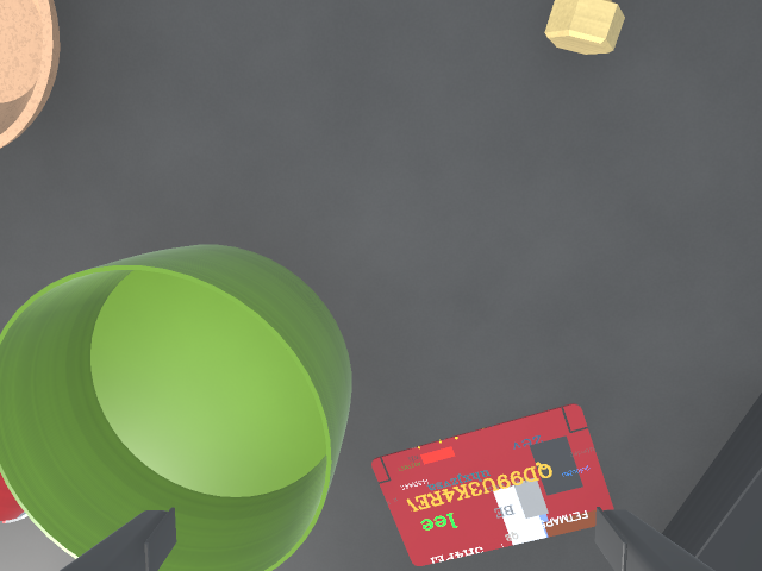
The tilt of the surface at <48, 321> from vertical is 2°.
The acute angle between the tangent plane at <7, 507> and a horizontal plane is 86°.
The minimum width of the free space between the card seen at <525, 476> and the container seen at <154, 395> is 17 mm.
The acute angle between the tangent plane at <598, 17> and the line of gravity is 90°.
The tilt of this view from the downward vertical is 15°.
